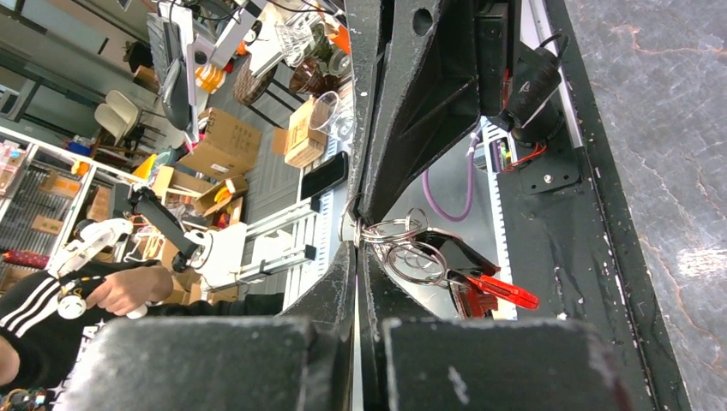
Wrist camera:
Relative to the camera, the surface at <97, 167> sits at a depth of 3.11 m.
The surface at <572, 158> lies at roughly 0.47 m from the camera.
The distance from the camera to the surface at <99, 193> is 3.05 m.
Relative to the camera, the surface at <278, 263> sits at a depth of 0.80 m.
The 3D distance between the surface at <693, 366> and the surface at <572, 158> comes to 0.25 m.
